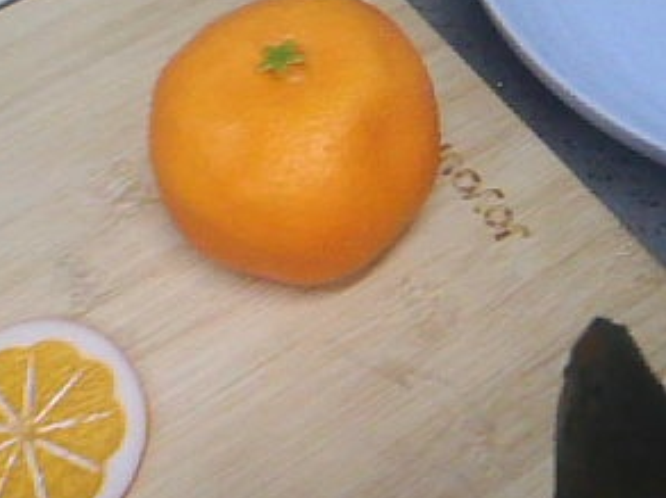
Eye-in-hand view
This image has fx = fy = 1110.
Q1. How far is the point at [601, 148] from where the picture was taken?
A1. Around 33.5 cm

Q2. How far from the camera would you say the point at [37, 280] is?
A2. Around 29.5 cm

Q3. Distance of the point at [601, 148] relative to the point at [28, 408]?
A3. Around 17.9 cm

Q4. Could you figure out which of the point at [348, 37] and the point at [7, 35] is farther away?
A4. The point at [7, 35]

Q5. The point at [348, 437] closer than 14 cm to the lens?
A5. No

